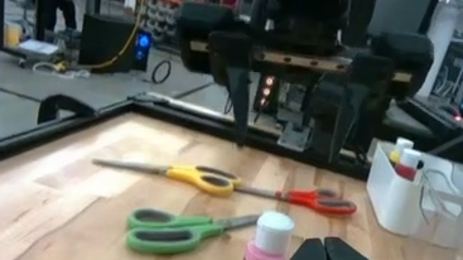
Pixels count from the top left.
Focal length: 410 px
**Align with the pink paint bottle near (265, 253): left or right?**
left

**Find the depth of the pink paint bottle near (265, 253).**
0.280 m

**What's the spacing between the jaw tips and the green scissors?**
0.319 m

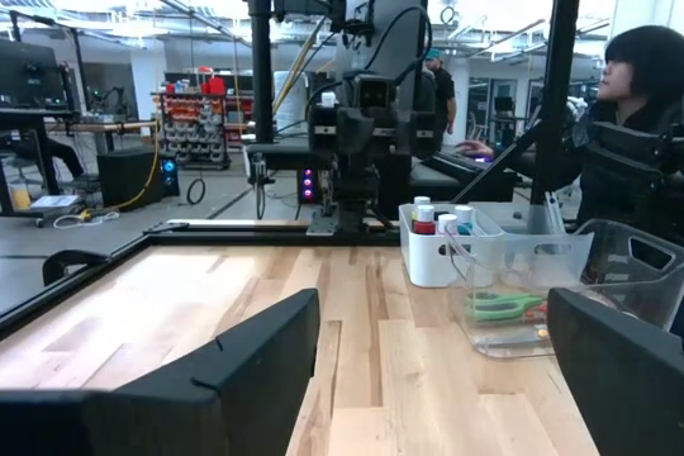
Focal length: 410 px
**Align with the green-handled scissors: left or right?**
right

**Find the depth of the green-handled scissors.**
0.526 m

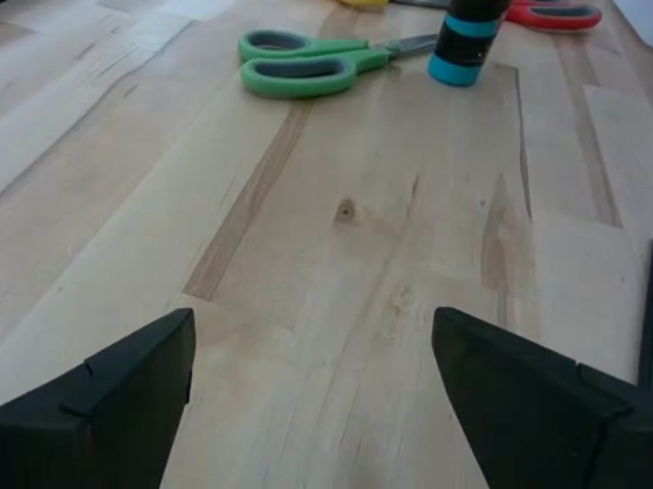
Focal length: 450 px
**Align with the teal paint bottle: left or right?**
right

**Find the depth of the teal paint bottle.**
0.262 m

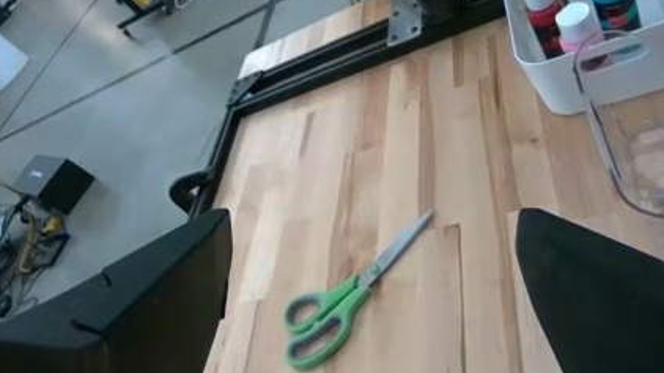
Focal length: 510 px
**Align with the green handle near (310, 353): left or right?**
left

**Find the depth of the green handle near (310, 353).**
0.474 m

